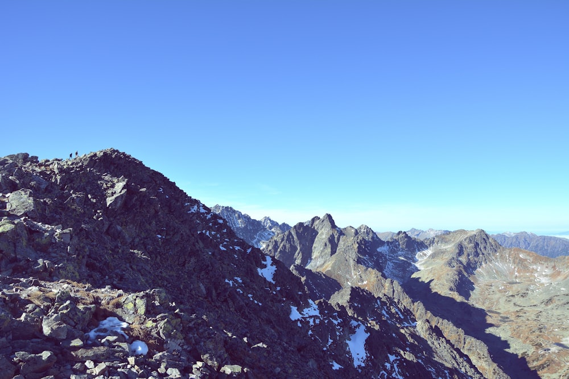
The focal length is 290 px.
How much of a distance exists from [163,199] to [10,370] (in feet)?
202

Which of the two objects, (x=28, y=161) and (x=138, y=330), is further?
(x=28, y=161)

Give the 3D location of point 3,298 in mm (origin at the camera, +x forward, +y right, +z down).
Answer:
(18438, -17841, 6941)

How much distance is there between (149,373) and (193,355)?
5.53m

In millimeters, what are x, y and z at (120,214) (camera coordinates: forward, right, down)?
(54188, -30547, 4675)

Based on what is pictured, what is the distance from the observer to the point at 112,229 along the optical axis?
48875 mm

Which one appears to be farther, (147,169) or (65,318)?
(147,169)

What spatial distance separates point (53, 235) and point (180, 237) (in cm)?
2793

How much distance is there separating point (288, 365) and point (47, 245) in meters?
32.3

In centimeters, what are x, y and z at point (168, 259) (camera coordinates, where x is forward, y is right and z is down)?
(5438, -2170, 1311)

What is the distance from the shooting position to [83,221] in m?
45.3

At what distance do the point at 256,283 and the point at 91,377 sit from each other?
63507 mm

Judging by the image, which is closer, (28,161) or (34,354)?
(34,354)

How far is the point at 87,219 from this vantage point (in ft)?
153

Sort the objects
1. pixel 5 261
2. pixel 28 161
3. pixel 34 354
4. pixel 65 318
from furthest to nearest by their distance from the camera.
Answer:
1. pixel 28 161
2. pixel 5 261
3. pixel 65 318
4. pixel 34 354

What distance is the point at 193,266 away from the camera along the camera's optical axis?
57.5m

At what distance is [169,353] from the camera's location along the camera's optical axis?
20391 millimetres

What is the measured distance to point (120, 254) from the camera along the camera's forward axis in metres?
44.5

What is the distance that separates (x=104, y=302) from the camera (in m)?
23.3

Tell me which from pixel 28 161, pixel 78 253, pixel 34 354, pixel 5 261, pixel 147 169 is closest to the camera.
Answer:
pixel 34 354

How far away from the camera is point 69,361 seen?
16344mm

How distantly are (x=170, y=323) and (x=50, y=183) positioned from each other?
42.2 meters

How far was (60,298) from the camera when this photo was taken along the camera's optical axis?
20.2 m
